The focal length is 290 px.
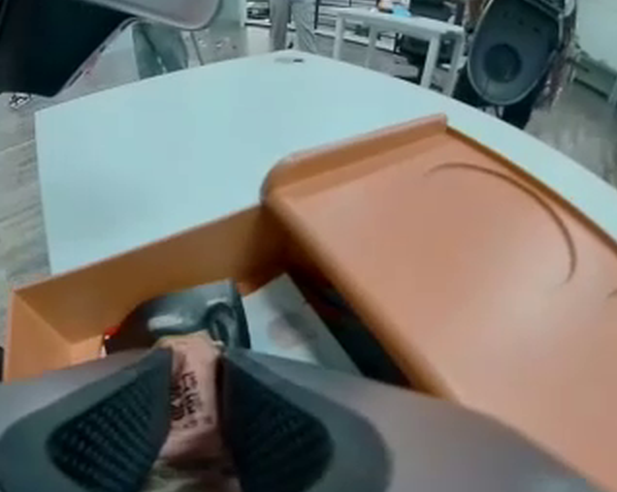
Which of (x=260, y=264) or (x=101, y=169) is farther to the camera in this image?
(x=101, y=169)

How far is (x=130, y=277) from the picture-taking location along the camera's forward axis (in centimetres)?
10.9

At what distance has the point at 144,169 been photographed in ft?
0.75

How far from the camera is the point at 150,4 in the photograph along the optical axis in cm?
7.0

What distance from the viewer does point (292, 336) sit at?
135 mm

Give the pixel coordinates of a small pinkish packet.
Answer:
(193, 407)

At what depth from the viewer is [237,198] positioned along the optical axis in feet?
0.72

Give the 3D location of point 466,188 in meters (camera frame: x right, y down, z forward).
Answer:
(0.078, -0.025, 0.144)

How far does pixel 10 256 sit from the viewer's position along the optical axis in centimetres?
87.6

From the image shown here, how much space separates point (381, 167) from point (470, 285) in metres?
0.07

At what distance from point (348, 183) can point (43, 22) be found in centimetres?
15.6

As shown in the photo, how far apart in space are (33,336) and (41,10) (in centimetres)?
14.5

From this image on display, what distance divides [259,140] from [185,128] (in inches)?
3.54

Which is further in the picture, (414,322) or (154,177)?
(154,177)

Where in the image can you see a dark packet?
(169,322)

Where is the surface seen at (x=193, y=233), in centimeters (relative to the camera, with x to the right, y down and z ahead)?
(-4.7, -0.5, 11.4)

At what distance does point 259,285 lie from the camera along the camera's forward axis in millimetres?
157

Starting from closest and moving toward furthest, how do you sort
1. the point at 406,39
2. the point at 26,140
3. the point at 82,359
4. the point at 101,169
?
1. the point at 82,359
2. the point at 101,169
3. the point at 26,140
4. the point at 406,39

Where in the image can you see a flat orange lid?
(489,268)

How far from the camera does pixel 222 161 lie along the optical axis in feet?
0.83
